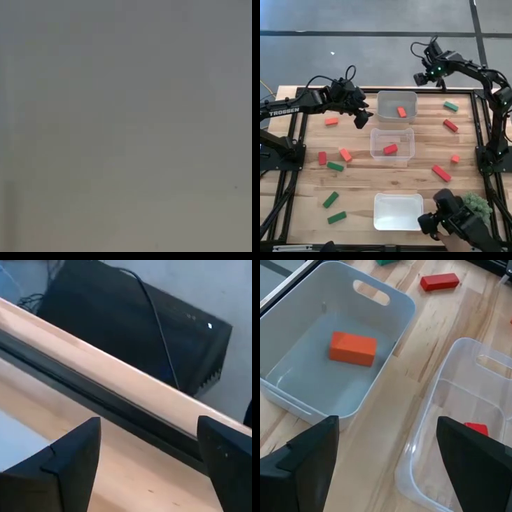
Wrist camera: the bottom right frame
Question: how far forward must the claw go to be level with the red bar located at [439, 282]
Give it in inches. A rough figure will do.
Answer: Around 15 in

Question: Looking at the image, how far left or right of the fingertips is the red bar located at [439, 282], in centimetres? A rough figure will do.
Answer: 12 cm right

